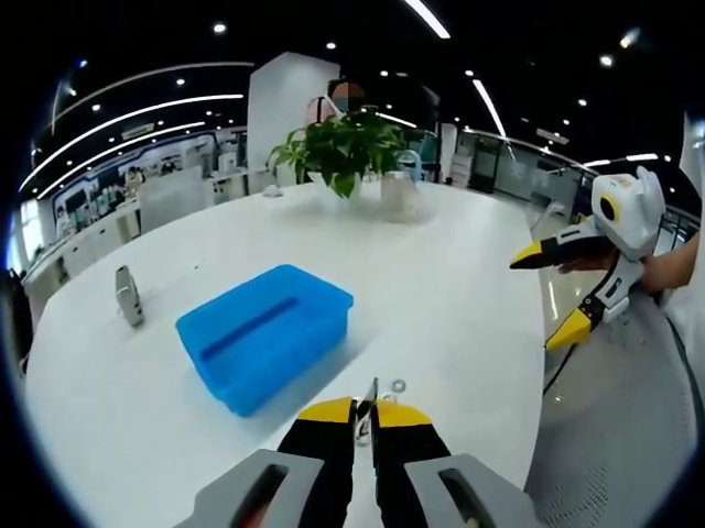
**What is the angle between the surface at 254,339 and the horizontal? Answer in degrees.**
2

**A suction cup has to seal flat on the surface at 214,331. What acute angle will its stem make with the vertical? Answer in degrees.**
81

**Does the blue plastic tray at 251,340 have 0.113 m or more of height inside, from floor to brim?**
No

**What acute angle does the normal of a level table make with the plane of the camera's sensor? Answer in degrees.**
29

